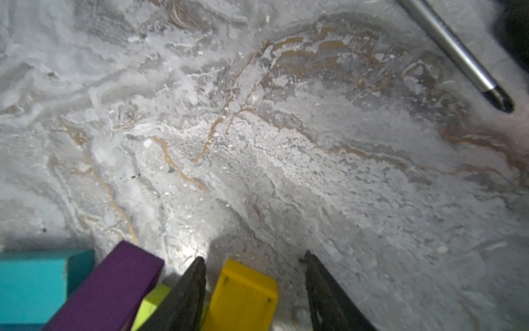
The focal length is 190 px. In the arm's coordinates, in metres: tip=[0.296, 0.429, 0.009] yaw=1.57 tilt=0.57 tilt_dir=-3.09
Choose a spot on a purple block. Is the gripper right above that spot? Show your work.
Purple block: at (109, 289)
Spot straight below the gripper: (257, 267)
Offset right in the image ≈ -0.068 m
Offset up in the image ≈ -0.006 m
Image right, in the arm's axes = (cos(yaw), sin(yaw)) = (cos(1.57), sin(1.57)) = (0.001, 1.000)
Image up, in the arm's axes = (-sin(yaw), cos(yaw)) = (-1.000, 0.001)
Move = offset right · image right + offset up · image up = -0.068 · (0.001, 1.000) + (-0.006) · (-1.000, 0.001) = (0.006, -0.068) m
Goal = tip + move = (0.296, 0.429) + (0.006, -0.068) = (0.302, 0.361) m
Length of the move = √(0.006² + (-0.068)²) = 0.068 m
Lined up (within 0.02 m)? 0.068 ≥ 0.02, so no
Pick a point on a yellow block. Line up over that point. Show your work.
Yellow block: at (243, 295)
Spot straight below the gripper: (257, 267)
Offset right in the image ≈ -0.005 m
Offset up in the image ≈ -0.006 m
Image right, in the arm's axes = (cos(yaw), sin(yaw)) = (cos(1.57), sin(1.57)) = (0.001, 1.000)
Image up, in the arm's axes = (-sin(yaw), cos(yaw)) = (-1.000, 0.001)
Move = offset right · image right + offset up · image up = -0.005 · (0.001, 1.000) + (-0.006) · (-1.000, 0.001) = (0.006, -0.005) m
Goal = tip + move = (0.296, 0.429) + (0.006, -0.005) = (0.302, 0.424) m
Length of the move = √(0.006² + (-0.005)²) = 0.008 m
Lined up already (within 0.02 m)? 0.008 < 0.02, so yes
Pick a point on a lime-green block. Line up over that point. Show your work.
Lime-green block: at (149, 304)
Spot straight below the gripper: (257, 267)
Offset right in the image ≈ -0.048 m
Offset up in the image ≈ -0.011 m
Image right, in the arm's axes = (cos(yaw), sin(yaw)) = (cos(1.57), sin(1.57)) = (0.001, 1.000)
Image up, in the arm's axes = (-sin(yaw), cos(yaw)) = (-1.000, 0.001)
Move = offset right · image right + offset up · image up = -0.048 · (0.001, 1.000) + (-0.011) · (-1.000, 0.001) = (0.011, -0.048) m
Goal = tip + move = (0.296, 0.429) + (0.011, -0.048) = (0.307, 0.381) m
Length of the move = √(0.011² + (-0.048)²) = 0.049 m
Lined up already (within 0.02 m)? 0.049 ≥ 0.02, so no
